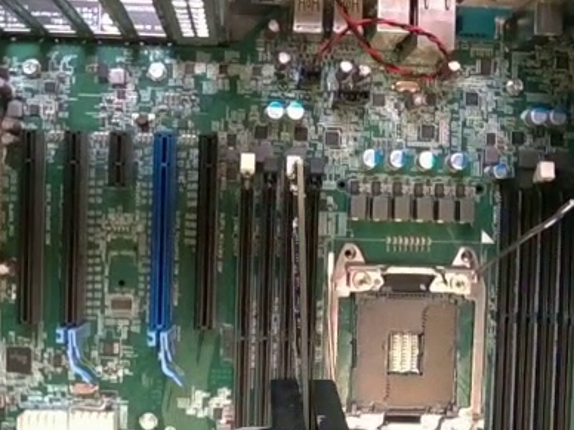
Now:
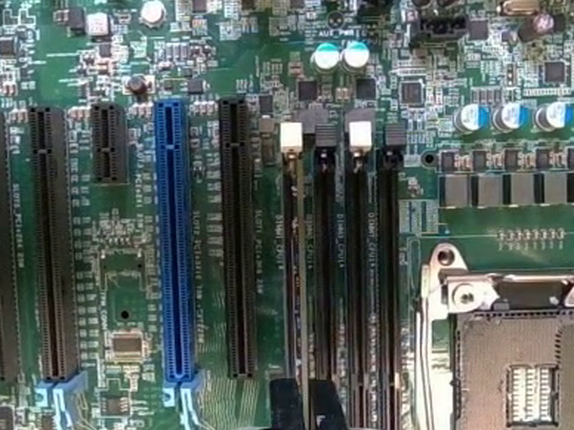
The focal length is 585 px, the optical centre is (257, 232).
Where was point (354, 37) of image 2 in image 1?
[294, 99]
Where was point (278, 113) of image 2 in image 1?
[240, 146]
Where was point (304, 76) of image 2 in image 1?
[259, 122]
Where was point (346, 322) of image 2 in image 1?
[279, 296]
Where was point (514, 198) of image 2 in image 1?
[396, 215]
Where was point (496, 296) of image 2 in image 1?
[383, 282]
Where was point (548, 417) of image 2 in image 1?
[416, 369]
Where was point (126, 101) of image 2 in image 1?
[133, 130]
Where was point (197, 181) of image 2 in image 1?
[180, 190]
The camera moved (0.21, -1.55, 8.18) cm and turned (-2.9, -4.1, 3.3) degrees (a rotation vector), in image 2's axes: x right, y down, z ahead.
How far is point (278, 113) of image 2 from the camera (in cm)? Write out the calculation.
Match in image 1: (240, 146)
Lens distortion: small
Without the rotation = (240, 146) rotated by (2.9, 4.1, -3.3) degrees = (276, 115)
Shift in x = 276 - 278 = -2 px, too small to triangulate
Depth by eye ≈ 19.1 cm
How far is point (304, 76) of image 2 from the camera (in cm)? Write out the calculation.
Match in image 1: (259, 122)
Lens distortion: small
Without the rotation = (259, 122) rotated by (2.9, 4.1, -3.3) degrees = (294, 90)
Shift in y = 90 - 76 = 14 px
Pixels from centre = 90 - 232 = -142 px
Depth = (focal length · move down - pixels from centre · move ahead) / shift = (585 · (-1.55) - (-142) · 8.18) / 14 = (-906.75 - (-1161.56)) / 14 = 254.81 / 14 = 18.2 cm
